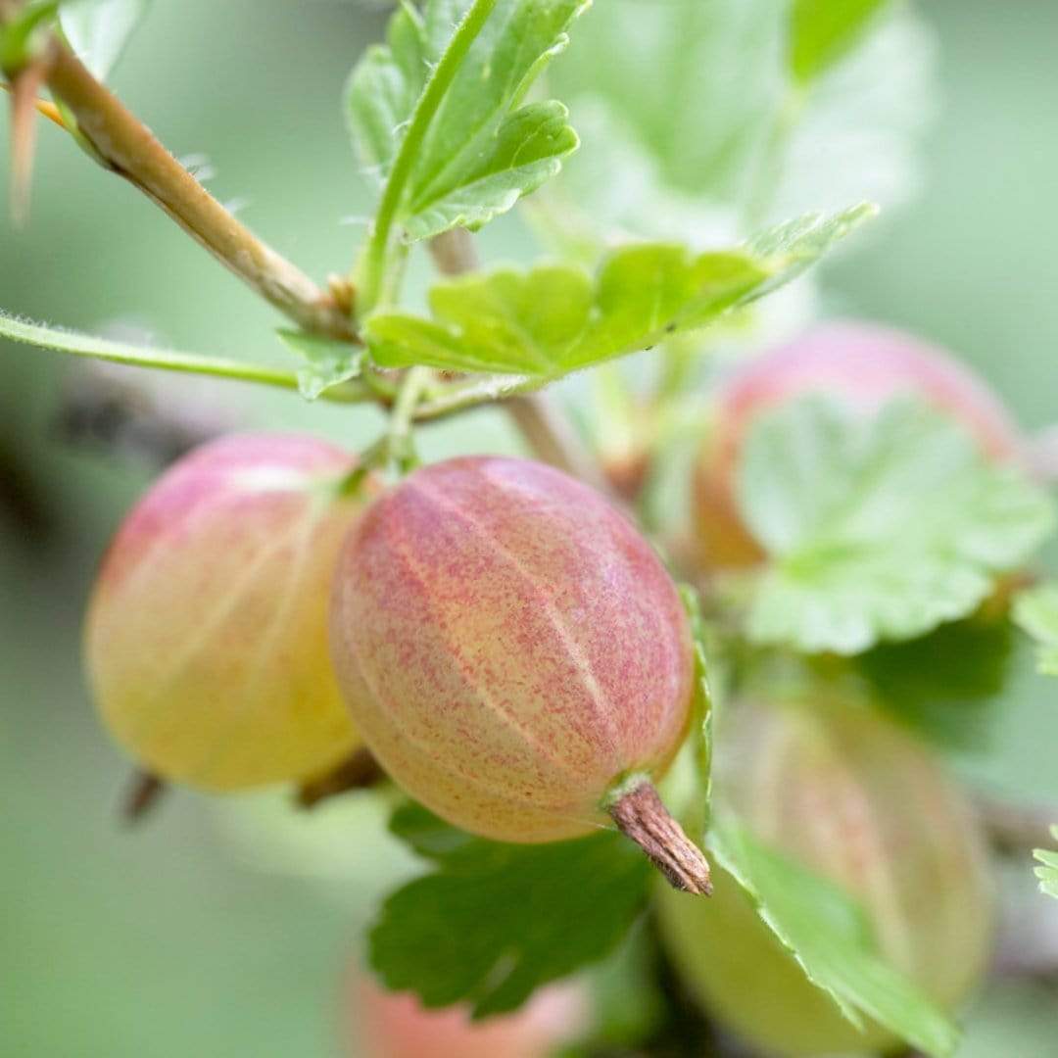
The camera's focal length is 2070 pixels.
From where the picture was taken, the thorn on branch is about 10.0 centimeters away.
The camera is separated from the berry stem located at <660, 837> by 10.8 centimeters.
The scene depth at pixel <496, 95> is 11.4 centimeters.
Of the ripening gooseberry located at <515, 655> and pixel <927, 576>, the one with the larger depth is pixel <927, 576>.
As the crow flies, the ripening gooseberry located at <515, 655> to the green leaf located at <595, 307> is 1.9 centimeters.
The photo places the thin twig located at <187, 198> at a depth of 10.9 centimeters.
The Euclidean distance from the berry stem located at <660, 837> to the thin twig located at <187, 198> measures 4.2 centimeters.
